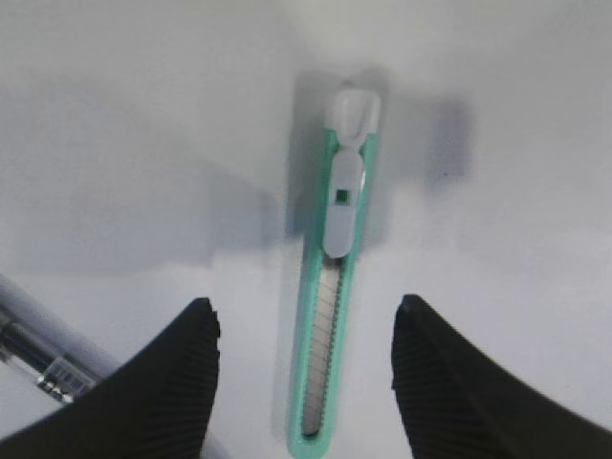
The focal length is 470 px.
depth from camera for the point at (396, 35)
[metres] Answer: about 0.139 metres
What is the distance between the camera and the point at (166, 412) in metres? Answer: about 0.078 metres
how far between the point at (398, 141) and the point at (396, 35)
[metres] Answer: about 0.031 metres
